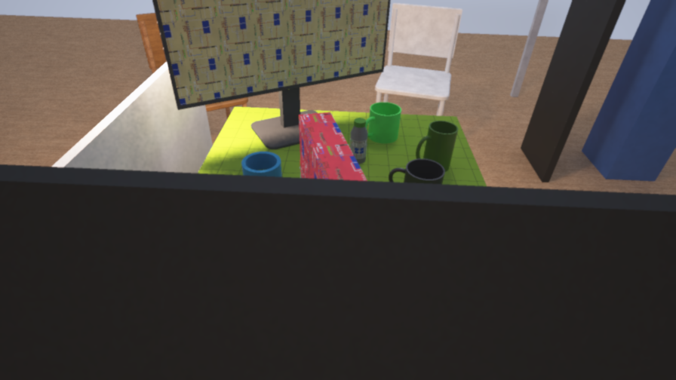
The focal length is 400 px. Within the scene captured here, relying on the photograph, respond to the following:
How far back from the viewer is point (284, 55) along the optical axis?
1.056 metres

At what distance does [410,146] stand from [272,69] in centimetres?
43.3

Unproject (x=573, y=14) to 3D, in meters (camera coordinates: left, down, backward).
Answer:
(-1.285, -0.959, -2.196)

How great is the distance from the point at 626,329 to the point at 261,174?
0.745 m

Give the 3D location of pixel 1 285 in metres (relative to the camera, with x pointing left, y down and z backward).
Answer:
(0.296, 0.084, -0.353)

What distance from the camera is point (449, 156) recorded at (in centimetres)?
101.7

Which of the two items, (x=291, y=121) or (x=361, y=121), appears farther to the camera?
(x=291, y=121)

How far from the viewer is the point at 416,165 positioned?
94.3 centimetres

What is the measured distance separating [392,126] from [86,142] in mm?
733

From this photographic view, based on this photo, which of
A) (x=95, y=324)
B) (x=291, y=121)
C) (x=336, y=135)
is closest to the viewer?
(x=95, y=324)

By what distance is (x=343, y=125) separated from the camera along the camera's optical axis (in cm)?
123.4

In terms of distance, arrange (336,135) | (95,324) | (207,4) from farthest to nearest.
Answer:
(207,4) > (336,135) > (95,324)

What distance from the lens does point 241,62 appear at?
101.2 cm

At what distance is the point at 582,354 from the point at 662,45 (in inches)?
95.73

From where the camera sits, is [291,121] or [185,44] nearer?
[185,44]

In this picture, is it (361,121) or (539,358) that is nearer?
(539,358)

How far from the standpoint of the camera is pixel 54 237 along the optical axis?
315mm

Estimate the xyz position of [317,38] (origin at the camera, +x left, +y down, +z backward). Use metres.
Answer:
(0.056, -0.407, -1.075)

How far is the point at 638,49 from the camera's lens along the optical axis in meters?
2.268

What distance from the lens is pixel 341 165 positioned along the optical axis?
531 millimetres

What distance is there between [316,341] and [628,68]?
2.737 m

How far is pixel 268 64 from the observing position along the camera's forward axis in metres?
1.048

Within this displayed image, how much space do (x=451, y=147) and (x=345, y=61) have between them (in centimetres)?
40.3
